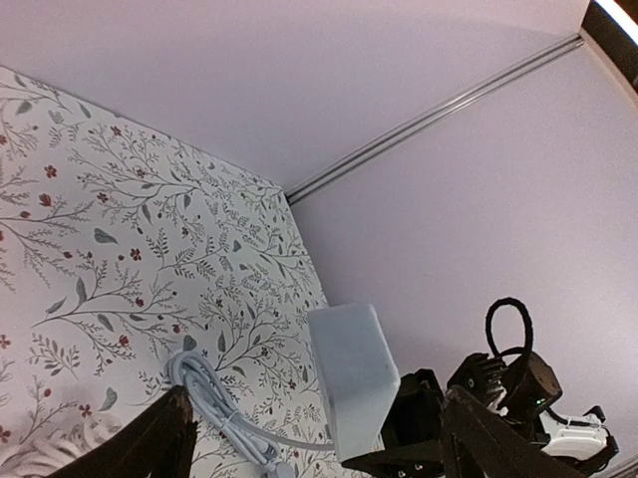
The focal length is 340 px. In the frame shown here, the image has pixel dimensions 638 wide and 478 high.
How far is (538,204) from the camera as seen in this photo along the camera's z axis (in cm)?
66.4

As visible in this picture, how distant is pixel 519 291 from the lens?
0.660 meters

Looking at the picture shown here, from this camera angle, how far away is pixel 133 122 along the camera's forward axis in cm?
45.9

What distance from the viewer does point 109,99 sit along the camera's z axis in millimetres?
401

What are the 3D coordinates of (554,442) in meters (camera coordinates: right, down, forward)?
(0.295, 0.259, 0.294)

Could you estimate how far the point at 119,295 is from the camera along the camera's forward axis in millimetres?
319

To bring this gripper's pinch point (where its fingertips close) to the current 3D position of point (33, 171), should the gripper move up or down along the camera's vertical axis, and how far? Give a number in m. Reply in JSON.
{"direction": "up", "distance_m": 0.119}

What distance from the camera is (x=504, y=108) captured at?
2.369 feet

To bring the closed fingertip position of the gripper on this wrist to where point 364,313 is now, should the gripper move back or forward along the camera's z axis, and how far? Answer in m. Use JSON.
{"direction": "forward", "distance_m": 0.040}

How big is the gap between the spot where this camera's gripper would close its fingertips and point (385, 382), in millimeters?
34

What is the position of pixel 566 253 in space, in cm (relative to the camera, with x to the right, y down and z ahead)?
(56.2, 4.4, 62.1)

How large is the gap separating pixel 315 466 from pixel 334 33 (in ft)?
2.195

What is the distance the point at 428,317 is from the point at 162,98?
69.5 cm

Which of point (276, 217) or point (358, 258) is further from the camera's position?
point (358, 258)

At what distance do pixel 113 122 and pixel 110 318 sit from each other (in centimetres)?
28.9

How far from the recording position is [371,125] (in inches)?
29.97

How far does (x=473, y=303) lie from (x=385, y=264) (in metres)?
0.229

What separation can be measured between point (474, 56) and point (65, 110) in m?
0.760

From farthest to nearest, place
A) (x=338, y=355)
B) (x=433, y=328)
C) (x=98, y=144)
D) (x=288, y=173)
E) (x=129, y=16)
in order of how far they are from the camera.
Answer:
(x=288, y=173) > (x=433, y=328) > (x=98, y=144) > (x=129, y=16) > (x=338, y=355)

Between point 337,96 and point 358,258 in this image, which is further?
point 358,258

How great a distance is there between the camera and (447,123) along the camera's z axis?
78.3 cm

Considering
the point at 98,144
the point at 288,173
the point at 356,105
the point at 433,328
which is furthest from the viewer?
the point at 288,173

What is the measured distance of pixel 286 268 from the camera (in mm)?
689

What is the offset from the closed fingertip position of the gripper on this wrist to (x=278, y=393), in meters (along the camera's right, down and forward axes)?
(-0.056, 0.188, 0.379)

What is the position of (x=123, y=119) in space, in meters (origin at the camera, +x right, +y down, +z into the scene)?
(-0.292, -0.174, 0.440)

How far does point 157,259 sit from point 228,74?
28.9cm
